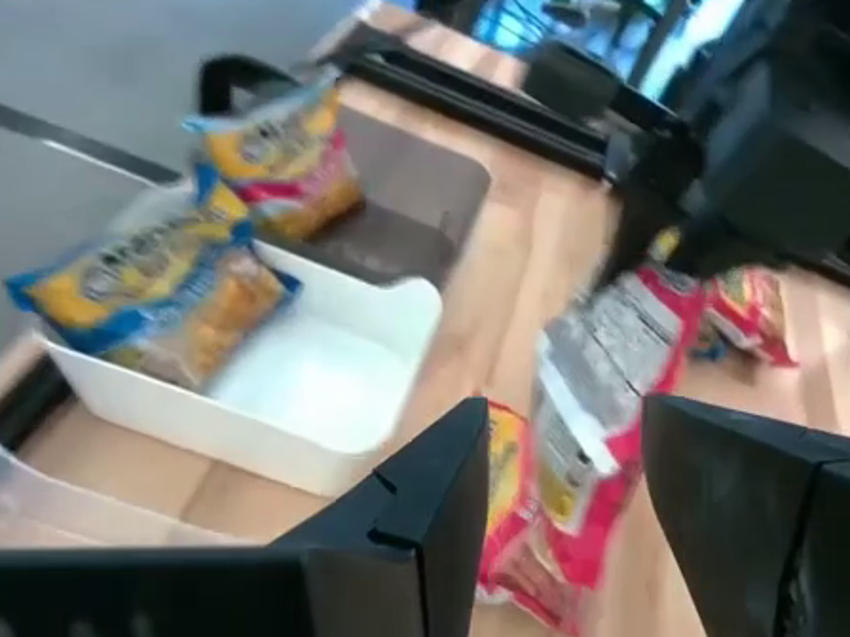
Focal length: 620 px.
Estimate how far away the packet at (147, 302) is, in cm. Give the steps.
Physical size ≈ 12.2 cm
Endpoints: (80, 350), (251, 230)
Apparent size = √((251 − 80)² + (350 − 230)²) = 209 px
Distance from the camera = focal length × physical size ÷ apparent size = 620 × 12.2 ÷ 209 = 36.2 cm
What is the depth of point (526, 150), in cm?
69.9
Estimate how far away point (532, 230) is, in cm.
61.7
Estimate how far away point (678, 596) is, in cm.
42.6
